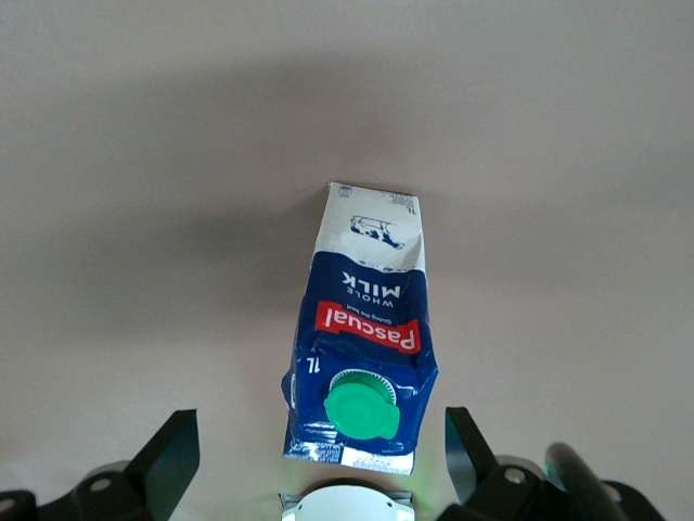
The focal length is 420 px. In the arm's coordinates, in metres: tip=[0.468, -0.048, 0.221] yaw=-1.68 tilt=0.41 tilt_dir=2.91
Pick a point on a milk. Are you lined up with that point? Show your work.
Milk: pixel (364, 347)
Where the gripper would land: (330, 344)
Offset right in the image ≈ 0.017 m
Offset up in the image ≈ -0.004 m
Image right, in the arm's axes = (cos(yaw), sin(yaw)) = (cos(-1.68), sin(-1.68)) = (-0.109, -0.994)
Image up, in the arm's axes = (-sin(yaw), cos(yaw)) = (0.994, -0.109)
Move = offset right × image right + offset up × image up = 0.017 × (-0.109, -0.994) + (-0.004) × (0.994, -0.109) = (-0.006, -0.016) m
Goal = tip + move = (0.468, -0.048) + (-0.006, -0.016) = (0.462, -0.064) m
Length of the move = √((-0.006)² + (-0.016)²) = 0.017 m
Lined up (within 0.02 m)? 0.017 < 0.02, so yes
